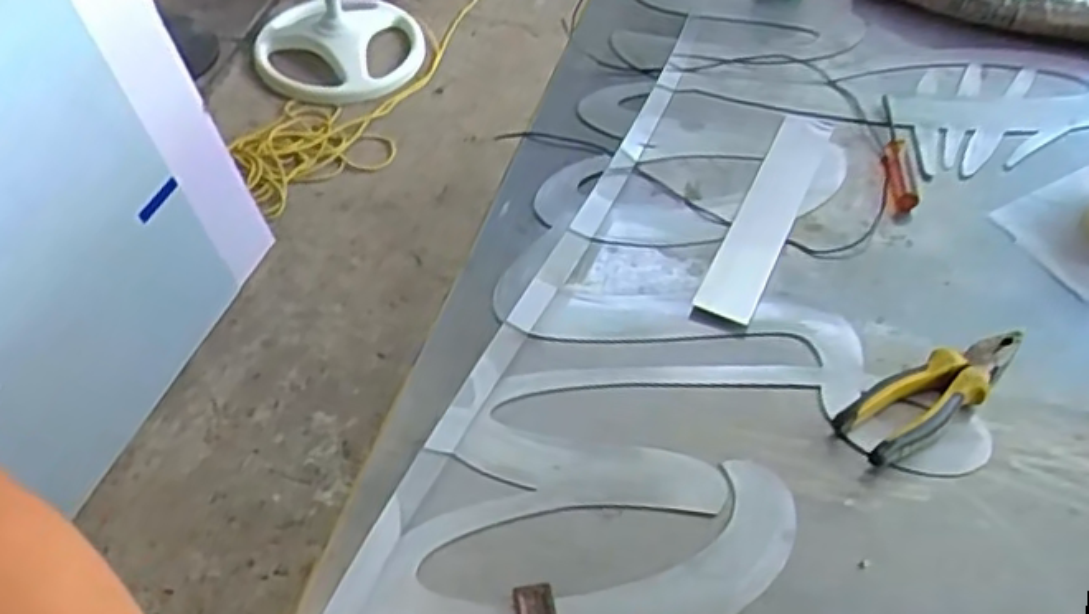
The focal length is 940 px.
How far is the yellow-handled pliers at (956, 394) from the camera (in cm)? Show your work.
Edge pixels: (839, 437), (1022, 332)
True size across the view ≈ 16.8 cm
Apparent size = sqrt((1022 - 839)^2 + (437 - 332)^2) = 211 px
Depth = focal length * true size / apparent size = 940 * 16.8 / 211 = 74.8 cm
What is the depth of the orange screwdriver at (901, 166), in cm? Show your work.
Edge pixels: (884, 95), (908, 217)
True size across the view ≈ 13.1 cm
Apparent size = sqrt((908 - 884)^2 + (217 - 95)^2) = 124 px
Depth = focal length * true size / apparent size = 940 * 13.1 / 124 = 99.3 cm
